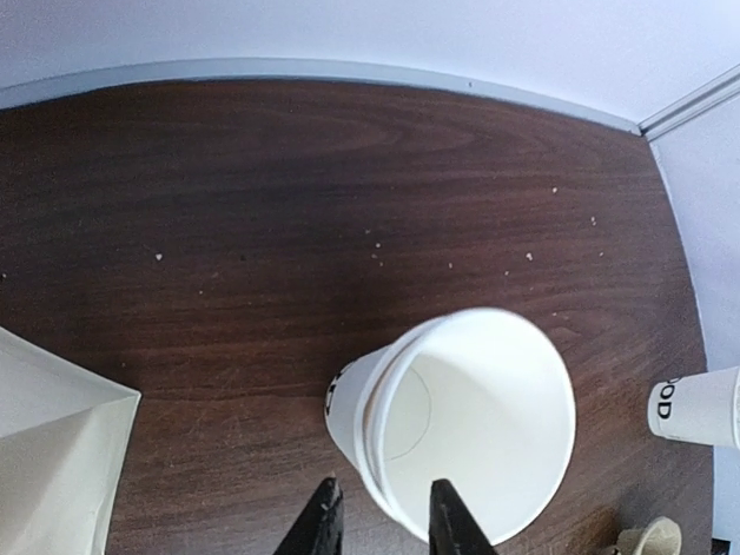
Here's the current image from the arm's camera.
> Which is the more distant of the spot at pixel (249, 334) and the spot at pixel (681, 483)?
The spot at pixel (681, 483).
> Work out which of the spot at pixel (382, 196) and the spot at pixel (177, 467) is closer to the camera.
The spot at pixel (177, 467).
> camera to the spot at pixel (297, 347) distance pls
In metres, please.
Roughly 0.237 metres.
